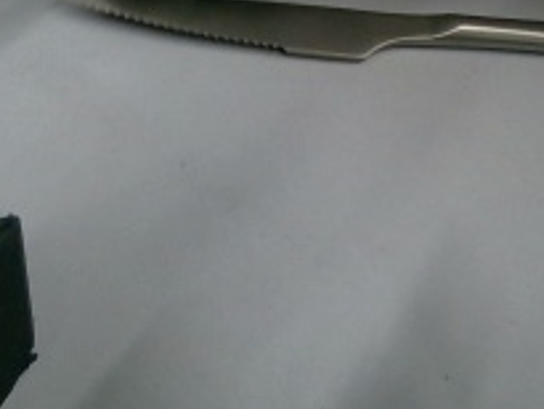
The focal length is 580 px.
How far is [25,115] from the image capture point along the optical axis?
0.495ft

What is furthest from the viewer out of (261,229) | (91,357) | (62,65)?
(62,65)

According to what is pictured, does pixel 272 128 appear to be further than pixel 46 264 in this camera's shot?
Yes

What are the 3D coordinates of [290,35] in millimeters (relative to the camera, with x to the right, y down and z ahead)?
(6, -53, 181)

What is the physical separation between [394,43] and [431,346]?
0.102m

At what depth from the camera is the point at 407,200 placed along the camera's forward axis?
0.508 feet

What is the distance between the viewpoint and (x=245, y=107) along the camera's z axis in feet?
0.541

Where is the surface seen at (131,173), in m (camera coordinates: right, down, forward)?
(-0.036, -0.008, 0.146)

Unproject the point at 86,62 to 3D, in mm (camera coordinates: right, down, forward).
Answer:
(-54, -41, 165)

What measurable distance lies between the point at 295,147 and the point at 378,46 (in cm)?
5.1

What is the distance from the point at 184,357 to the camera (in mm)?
122

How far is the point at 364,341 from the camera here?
0.130m

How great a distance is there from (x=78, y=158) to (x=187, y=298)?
0.048 m

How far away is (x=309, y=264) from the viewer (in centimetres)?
13.9

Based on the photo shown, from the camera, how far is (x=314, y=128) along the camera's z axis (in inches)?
6.48

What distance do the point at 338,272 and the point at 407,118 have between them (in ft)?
0.194

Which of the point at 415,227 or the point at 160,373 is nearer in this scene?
the point at 160,373

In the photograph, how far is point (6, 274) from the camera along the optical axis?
0.245 feet

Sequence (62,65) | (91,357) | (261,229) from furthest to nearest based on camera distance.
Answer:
(62,65), (261,229), (91,357)

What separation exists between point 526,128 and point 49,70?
14.3cm

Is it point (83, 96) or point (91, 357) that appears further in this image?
point (83, 96)

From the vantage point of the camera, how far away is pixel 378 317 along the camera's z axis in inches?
5.28
